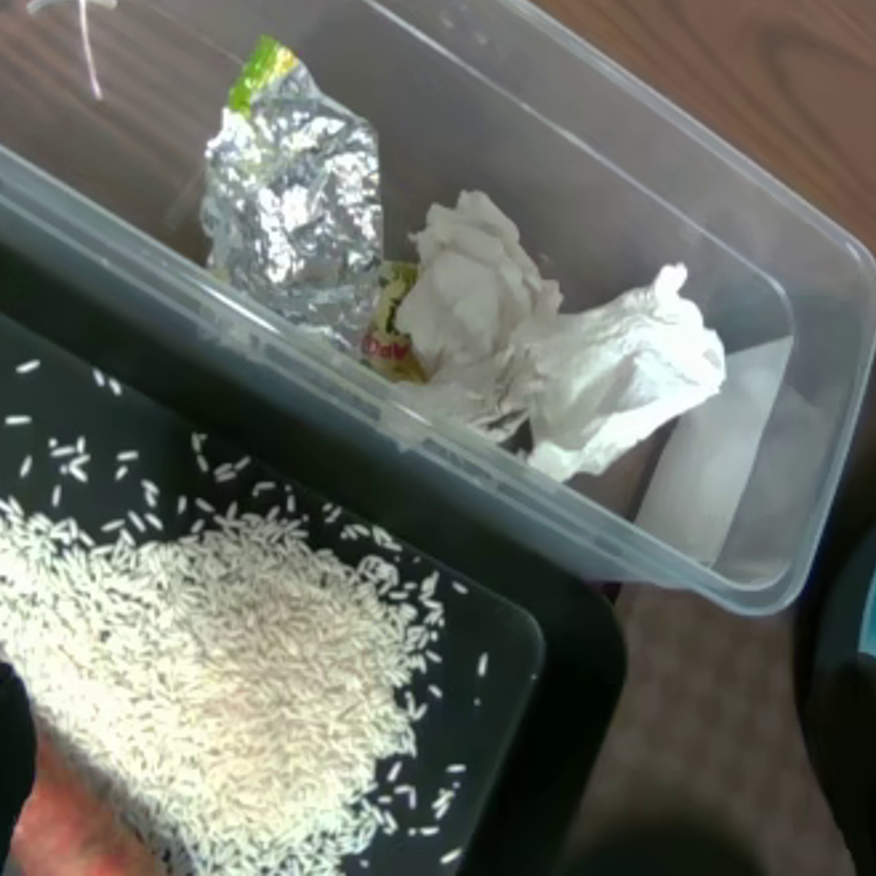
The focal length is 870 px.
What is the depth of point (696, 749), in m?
0.325
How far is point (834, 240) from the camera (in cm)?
27.8
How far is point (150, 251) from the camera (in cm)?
20.3
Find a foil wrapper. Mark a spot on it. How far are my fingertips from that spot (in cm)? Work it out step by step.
Where the fingertips would meet: pixel (407, 705), depth: about 9.5 cm
Foil wrapper: pixel (294, 153), depth: about 28.5 cm
Ahead = object depth - fingertip depth = 28.5 - 9.5 = 19.0 cm
Right of the fingertips: about -3.9 cm
Down from the fingertips: about -11.5 cm
Total distance = sqrt(ahead^2 + right^2 + down^2) = sqrt(19.0^2 + (-3.9)^2 + (-11.5)^2) = 22.5 cm
